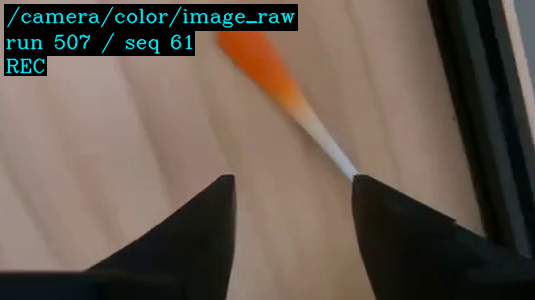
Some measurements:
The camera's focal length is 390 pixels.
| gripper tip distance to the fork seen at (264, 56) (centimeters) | 7.2 |
